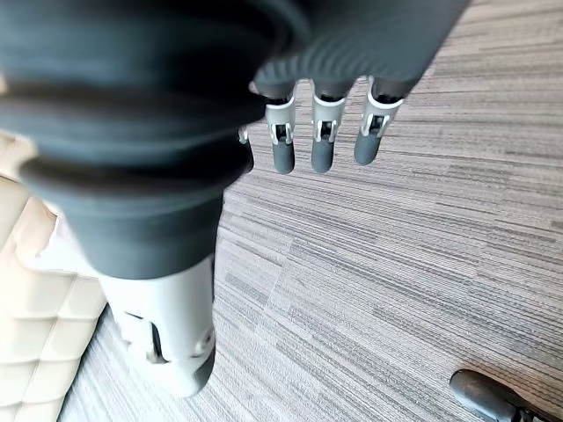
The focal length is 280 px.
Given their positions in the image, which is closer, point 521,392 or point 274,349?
point 521,392

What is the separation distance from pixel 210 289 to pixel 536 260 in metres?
0.646

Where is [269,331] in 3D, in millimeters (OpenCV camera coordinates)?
(3, 289, 747)

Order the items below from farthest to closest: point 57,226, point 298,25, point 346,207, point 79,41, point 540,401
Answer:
point 57,226
point 346,207
point 540,401
point 298,25
point 79,41

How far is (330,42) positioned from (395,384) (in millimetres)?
653

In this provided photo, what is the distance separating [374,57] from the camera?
8.2 centimetres

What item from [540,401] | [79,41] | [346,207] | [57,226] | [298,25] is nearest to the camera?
[79,41]

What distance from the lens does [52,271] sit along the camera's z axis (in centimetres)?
113.1

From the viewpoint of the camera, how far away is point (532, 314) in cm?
47.9

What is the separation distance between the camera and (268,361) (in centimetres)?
72.7

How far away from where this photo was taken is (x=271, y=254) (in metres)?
0.814

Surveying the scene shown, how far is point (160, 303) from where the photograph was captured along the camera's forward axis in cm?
6.4

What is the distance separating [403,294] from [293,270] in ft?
0.898

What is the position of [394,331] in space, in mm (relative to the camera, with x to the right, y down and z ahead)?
(263, 223, 582)

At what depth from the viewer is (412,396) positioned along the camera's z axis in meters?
0.538

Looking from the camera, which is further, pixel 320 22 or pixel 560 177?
pixel 560 177

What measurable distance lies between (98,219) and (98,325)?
1490 mm

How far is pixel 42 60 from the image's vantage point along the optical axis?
41 mm

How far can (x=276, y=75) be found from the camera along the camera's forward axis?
0.096 metres

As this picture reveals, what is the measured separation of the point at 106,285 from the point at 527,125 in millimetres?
761

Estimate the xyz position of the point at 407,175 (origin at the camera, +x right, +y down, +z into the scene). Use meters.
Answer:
(0.327, -0.115, 0.655)

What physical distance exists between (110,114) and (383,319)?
655 millimetres

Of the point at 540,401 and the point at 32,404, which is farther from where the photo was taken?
the point at 32,404
